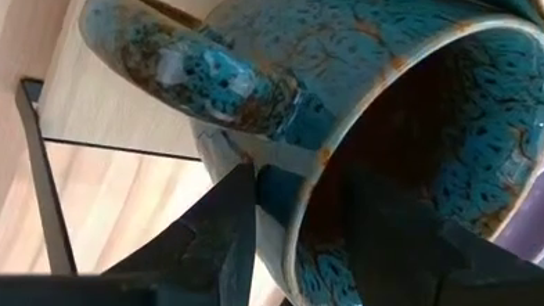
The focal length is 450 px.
The handle at [141, 35]: nearer than 0.1 meters to the end effector's fingertips? Reply YES or NO. YES
Work out how far the gripper fingertips are from the dark speckled mug at [343, 71]. 0.028 meters
